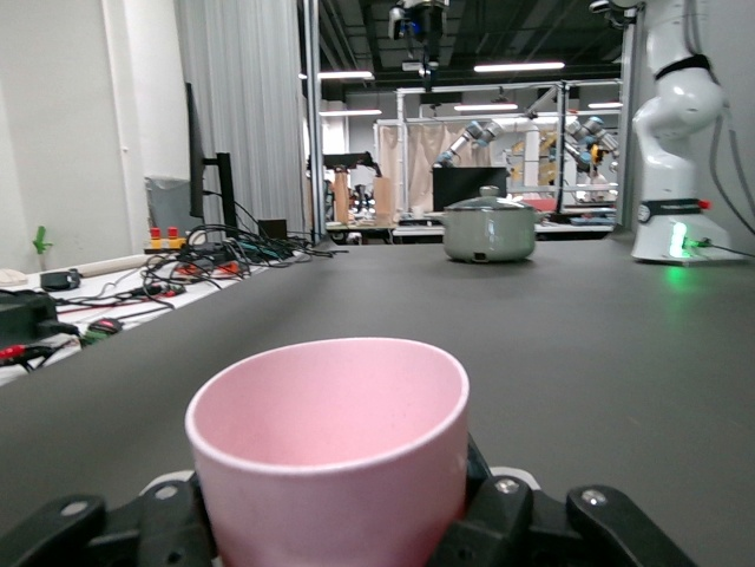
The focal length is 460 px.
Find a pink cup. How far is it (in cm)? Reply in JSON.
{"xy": [328, 443], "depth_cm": 14.5}
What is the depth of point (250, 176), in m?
2.932
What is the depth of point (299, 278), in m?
1.034
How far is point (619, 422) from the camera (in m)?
0.318
